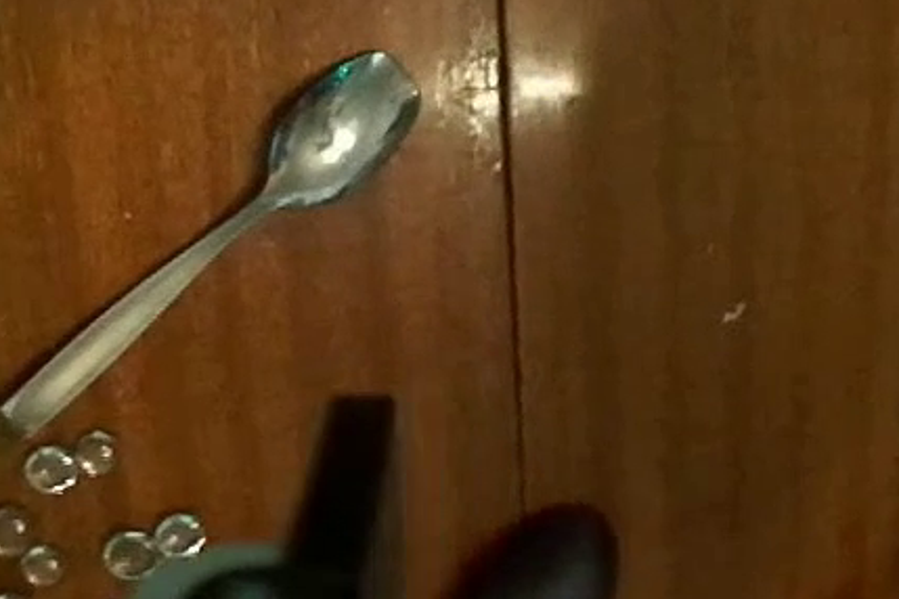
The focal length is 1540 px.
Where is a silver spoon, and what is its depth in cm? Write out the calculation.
Location: (344, 124)
Edge pixels: (39, 430), (400, 69)
Span in pixels = √((400 - 39)² + (430 - 69)²) = 511 px
Actual span ≈ 19.2 cm
Distance = focal length × actual span / span in pixels = 1540 × 19.2 / 511 = 57.9 cm
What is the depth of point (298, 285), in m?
0.578
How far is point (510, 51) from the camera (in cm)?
56.3
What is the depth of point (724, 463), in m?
0.640
